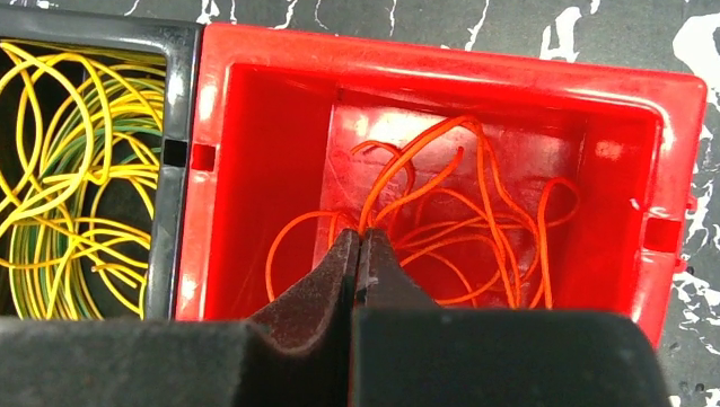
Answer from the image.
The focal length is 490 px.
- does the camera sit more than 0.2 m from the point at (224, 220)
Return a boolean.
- false
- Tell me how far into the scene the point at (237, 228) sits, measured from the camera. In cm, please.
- 14.1 cm, roughly.
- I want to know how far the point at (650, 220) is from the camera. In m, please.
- It's about 0.103 m away.
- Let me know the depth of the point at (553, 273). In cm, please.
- About 17.8 cm.
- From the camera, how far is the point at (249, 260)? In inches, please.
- 6.0 in.
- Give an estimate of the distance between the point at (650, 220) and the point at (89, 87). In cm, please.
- Estimated: 20.7 cm.
